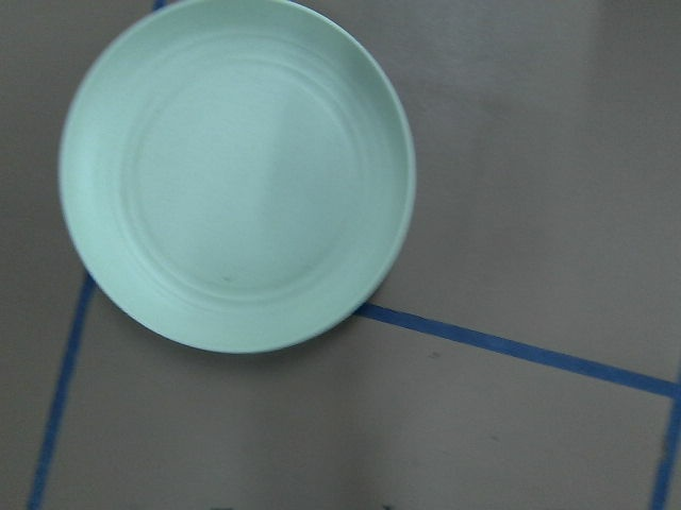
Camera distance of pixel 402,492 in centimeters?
33.3
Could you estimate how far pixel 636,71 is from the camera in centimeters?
33.4
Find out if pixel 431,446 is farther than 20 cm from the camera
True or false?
true
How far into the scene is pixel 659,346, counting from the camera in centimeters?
32.6
